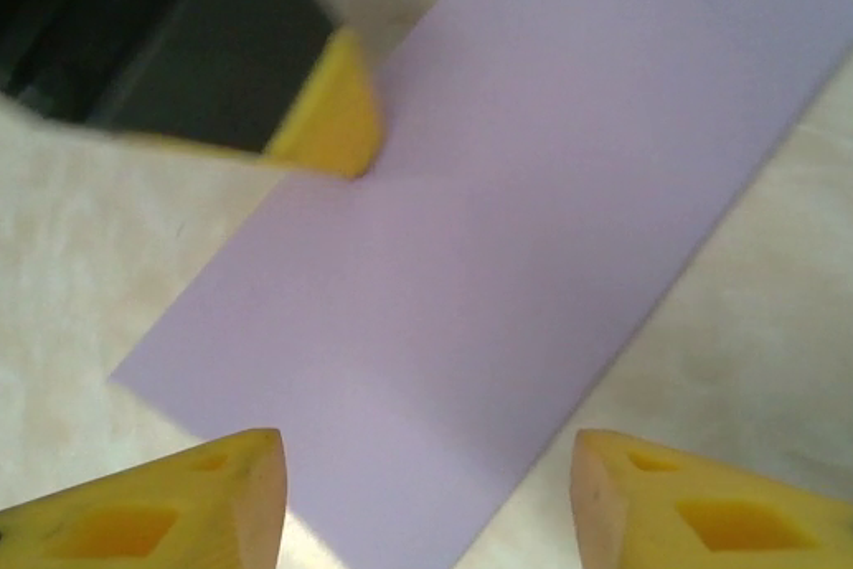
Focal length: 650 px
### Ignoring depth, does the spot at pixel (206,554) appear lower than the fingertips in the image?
Yes

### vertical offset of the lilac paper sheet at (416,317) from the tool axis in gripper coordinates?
3.2 cm down

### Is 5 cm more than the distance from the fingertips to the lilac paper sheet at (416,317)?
No

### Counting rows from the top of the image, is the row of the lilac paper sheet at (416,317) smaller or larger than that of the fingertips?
Smaller

